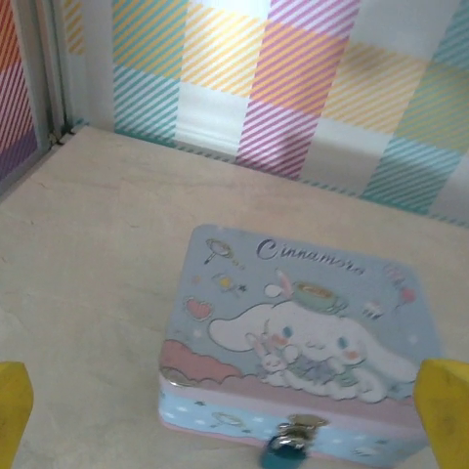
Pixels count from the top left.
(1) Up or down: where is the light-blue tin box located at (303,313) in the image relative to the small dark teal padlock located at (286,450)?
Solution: up
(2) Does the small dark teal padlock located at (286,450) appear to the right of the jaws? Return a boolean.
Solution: true
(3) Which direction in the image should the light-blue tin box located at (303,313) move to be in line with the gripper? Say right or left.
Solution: left
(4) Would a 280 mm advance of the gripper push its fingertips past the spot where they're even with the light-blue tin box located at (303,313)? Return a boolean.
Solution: true
